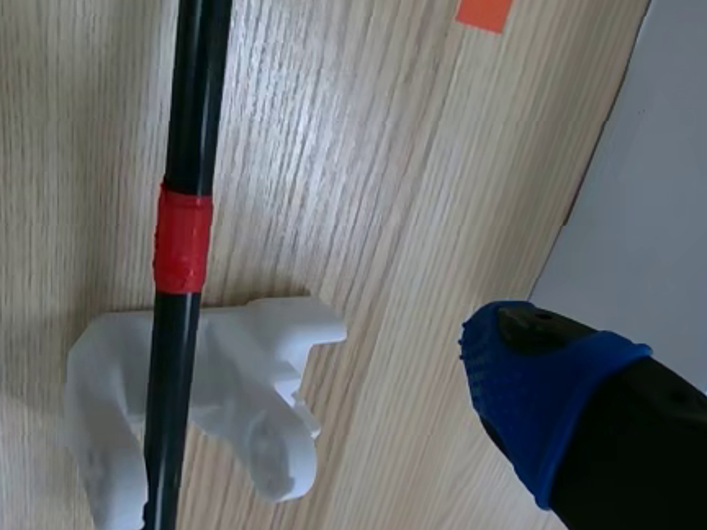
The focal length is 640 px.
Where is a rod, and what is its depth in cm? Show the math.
Location: (175, 229)
Edges: (157, 251), (205, 256)
Size in the image = sqrt((205 - 157)^2 + (256 - 251)^2) = 48 px
Actual size: about 1.2 cm
Depth = focal length * actual size / size in the image = 640 * 1.2 / 48 = 16.0 cm
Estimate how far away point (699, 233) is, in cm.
20.8
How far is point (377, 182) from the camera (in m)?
0.207
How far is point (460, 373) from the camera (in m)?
0.275
